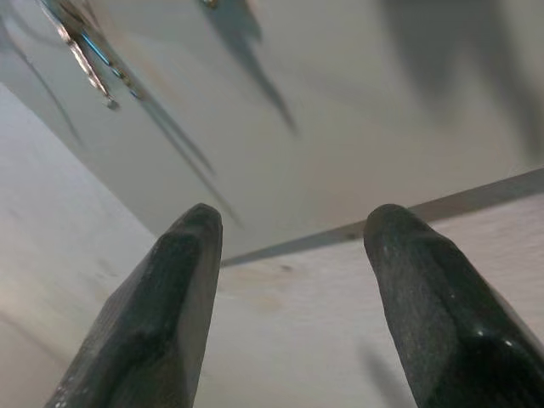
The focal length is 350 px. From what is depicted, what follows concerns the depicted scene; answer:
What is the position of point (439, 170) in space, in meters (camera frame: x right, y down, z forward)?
(0.045, -0.008, 0.093)

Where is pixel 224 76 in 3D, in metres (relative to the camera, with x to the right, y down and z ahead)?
(-0.015, -0.040, 0.111)

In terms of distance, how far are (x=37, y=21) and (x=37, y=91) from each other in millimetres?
49

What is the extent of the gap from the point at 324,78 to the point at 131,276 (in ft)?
0.23

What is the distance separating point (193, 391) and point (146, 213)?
0.510 ft

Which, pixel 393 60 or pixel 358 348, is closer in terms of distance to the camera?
pixel 393 60

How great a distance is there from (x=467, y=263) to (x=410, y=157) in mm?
36

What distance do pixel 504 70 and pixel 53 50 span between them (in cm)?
16.4

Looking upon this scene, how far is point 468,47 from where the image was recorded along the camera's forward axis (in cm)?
7.5

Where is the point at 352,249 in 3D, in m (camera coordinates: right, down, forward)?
(0.032, 0.020, 0.138)

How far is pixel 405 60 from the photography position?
8.2cm

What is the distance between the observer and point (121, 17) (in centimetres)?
11.7

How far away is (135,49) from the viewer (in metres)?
0.12

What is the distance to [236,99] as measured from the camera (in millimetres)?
115

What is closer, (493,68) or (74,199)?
(493,68)

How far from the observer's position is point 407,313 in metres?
0.07

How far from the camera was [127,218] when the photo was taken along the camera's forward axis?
0.23 metres

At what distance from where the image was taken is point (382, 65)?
0.09 meters

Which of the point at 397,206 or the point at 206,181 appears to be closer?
the point at 397,206

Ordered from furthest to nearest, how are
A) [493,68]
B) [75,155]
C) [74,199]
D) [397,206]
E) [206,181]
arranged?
[74,199] > [75,155] > [206,181] > [397,206] > [493,68]

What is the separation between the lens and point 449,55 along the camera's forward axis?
0.254 feet

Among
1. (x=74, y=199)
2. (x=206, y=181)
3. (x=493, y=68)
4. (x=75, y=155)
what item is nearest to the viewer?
(x=493, y=68)

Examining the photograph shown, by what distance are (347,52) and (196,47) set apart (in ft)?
0.16
